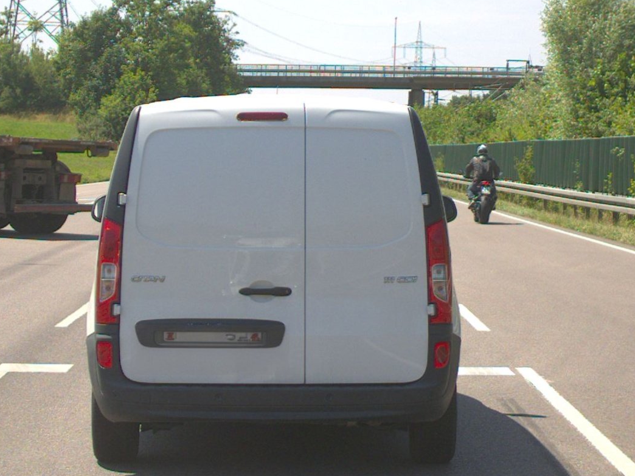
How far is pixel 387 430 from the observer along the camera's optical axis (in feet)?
30.6

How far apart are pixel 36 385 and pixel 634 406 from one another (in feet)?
12.5

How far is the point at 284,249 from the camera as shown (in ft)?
30.6

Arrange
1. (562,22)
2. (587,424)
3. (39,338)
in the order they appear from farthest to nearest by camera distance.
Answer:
1. (562,22)
2. (39,338)
3. (587,424)

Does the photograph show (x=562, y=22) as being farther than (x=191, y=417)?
Yes

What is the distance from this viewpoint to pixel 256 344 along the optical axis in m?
9.33

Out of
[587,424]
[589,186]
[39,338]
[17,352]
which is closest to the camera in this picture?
[587,424]

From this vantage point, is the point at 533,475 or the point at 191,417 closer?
the point at 191,417

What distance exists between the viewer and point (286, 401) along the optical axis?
928 centimetres

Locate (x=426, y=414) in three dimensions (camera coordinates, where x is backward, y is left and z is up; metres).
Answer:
(-9.34, -0.49, -0.78)

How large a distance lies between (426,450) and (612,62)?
183 ft

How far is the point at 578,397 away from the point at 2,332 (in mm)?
5841

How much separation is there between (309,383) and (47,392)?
13.2 feet

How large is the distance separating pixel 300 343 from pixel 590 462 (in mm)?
1803

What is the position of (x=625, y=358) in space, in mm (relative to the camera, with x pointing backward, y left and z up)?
(-15573, -2295, -890)

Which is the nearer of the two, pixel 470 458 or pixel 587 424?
pixel 470 458

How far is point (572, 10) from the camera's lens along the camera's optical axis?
215ft

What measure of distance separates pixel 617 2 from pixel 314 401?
57672 millimetres

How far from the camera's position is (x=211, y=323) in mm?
9364

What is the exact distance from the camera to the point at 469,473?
981 cm

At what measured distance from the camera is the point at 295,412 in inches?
368

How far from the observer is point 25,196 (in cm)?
3534

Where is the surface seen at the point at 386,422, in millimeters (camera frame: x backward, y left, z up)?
(-9313, -309, -815)
